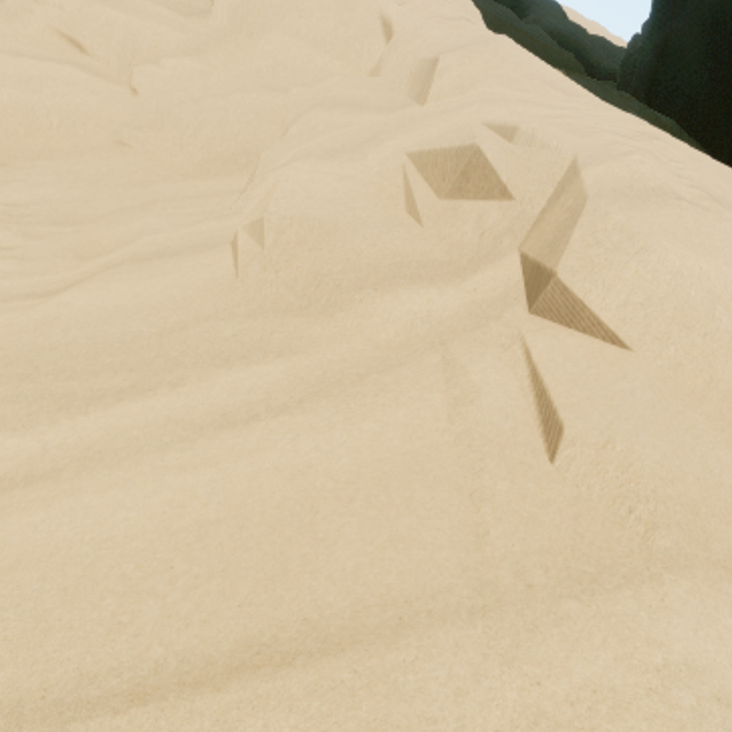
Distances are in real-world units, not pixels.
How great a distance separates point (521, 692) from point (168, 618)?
115 centimetres

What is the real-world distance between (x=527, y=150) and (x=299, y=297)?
1.42 m

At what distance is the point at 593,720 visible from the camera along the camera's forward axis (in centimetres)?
150

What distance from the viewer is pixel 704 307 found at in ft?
7.84

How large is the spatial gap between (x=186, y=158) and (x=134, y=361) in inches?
129

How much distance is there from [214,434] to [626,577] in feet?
5.93

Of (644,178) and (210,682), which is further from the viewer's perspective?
(644,178)

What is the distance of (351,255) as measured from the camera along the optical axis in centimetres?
351

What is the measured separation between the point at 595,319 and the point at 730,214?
1081 mm

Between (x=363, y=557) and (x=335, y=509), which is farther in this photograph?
(x=335, y=509)

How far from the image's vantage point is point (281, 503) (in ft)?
8.02

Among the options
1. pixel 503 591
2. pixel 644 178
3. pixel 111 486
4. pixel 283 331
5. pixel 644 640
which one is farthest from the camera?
pixel 283 331

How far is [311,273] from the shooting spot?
351cm

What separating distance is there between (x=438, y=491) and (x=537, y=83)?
374cm

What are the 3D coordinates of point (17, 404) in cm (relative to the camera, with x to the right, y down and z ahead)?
(-156, 20, 329)

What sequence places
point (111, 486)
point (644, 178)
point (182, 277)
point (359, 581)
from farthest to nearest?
point (182, 277), point (644, 178), point (111, 486), point (359, 581)

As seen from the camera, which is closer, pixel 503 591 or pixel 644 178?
pixel 503 591

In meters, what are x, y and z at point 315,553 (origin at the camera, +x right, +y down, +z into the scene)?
(-0.16, 0.64, 2.17)

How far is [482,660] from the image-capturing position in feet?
5.60

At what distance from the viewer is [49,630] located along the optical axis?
2181mm

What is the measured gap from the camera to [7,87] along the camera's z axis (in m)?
6.80

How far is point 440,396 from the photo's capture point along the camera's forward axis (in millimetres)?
2683

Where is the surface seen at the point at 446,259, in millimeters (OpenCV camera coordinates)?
(443, -548, 3430)
